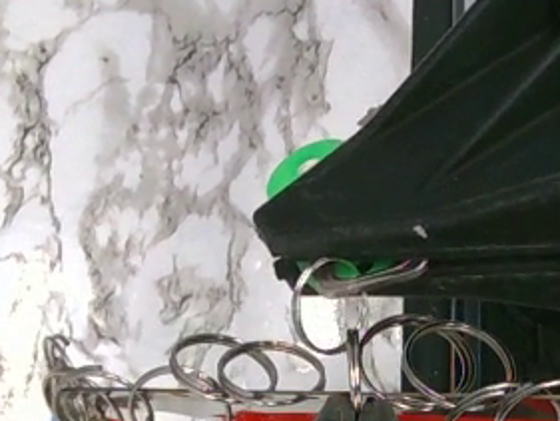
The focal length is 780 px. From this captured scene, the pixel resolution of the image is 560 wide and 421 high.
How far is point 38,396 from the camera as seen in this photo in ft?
1.236

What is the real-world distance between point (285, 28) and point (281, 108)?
52 mm

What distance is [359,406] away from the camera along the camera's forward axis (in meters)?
0.136

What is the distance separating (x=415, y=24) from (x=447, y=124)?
1.244 ft

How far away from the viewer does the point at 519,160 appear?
0.429ft

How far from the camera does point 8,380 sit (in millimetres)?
376

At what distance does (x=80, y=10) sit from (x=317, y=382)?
239mm

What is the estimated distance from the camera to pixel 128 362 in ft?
1.278

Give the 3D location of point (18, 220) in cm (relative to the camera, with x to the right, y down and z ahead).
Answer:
(-12.6, 0.6, 40.5)

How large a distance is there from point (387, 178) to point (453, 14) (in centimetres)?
40.8

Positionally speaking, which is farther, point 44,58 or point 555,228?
point 44,58

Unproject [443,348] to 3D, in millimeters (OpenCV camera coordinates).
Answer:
(91, 76, 425)

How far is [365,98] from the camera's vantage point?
0.473m

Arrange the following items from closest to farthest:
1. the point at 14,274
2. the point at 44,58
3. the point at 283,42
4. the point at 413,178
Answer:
the point at 413,178 < the point at 14,274 < the point at 44,58 < the point at 283,42

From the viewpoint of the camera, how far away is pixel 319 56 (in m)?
0.477

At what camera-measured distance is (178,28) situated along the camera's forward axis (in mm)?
463

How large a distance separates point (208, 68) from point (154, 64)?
2.9 centimetres

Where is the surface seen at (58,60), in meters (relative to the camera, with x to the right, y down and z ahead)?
(-0.113, -0.076, 0.441)

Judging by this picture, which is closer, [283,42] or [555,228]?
[555,228]

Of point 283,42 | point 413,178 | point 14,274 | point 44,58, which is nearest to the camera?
point 413,178

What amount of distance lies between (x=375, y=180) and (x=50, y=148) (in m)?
0.309

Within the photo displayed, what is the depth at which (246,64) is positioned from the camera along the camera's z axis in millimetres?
464

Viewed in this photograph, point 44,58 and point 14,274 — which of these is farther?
point 44,58
